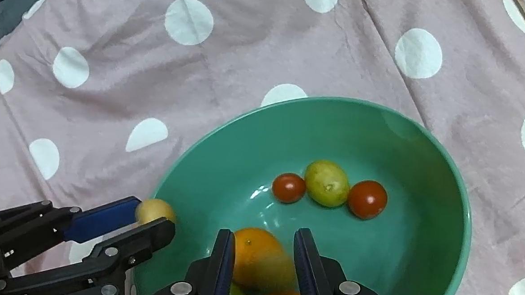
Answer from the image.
### To be placed on the green bowl seen at x=408, y=253, does the green fruit seen at x=326, y=180 have to go down or up in the frame? Return JSON.
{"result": "down"}

### Would a 0.076 meters gap between the fingers be too small for the green fruit seen at x=326, y=180? Return JSON.
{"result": false}

### Determine if the yellow-green fruit seen at x=152, y=209 sits right or left of the green fruit seen at x=326, y=180 in the picture. Return JSON.
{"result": "left"}

### If the green bowl seen at x=408, y=253 stays put, which way does the green fruit seen at x=326, y=180 go to reach it, right or left? Return JSON.
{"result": "right"}

